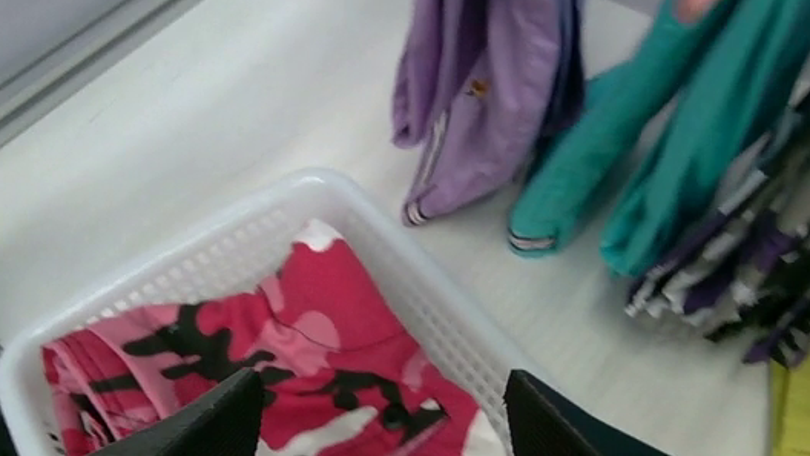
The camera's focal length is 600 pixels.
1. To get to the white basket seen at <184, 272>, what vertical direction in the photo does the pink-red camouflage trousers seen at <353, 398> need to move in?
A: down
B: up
B
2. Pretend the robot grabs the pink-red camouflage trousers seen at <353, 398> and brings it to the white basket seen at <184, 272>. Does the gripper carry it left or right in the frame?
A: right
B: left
B
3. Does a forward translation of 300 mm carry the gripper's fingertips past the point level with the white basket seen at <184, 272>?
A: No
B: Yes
B
